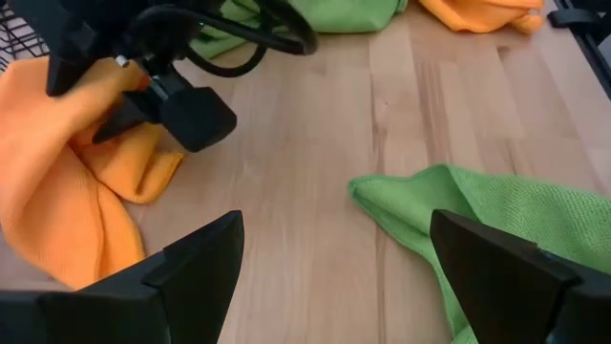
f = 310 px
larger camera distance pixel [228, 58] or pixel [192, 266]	pixel [228, 58]
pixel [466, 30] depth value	37.2 cm
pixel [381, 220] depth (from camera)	23.3 cm
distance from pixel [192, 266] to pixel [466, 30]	42.1 cm
